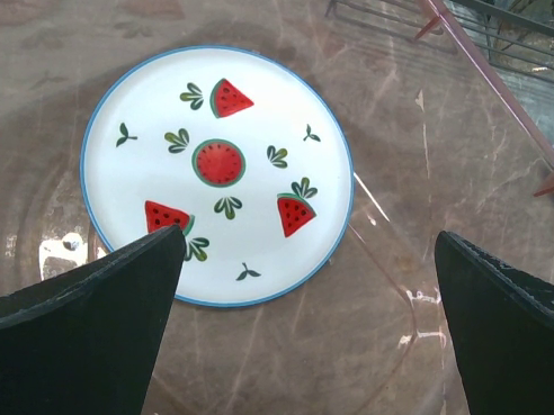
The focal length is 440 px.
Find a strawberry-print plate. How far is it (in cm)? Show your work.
Position in the image: (212, 142)
Edge pixels: (106, 93), (331, 252)
Apparent size = √((331 - 106)² + (252 - 93)²) = 276 px
True size ≈ 20.9 cm
Distance from the camera = focal length × true size / apparent size = 440 × 20.9 / 276 = 33.3 cm
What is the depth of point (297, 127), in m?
0.380
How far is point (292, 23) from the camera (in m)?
0.422
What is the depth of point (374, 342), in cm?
37.0
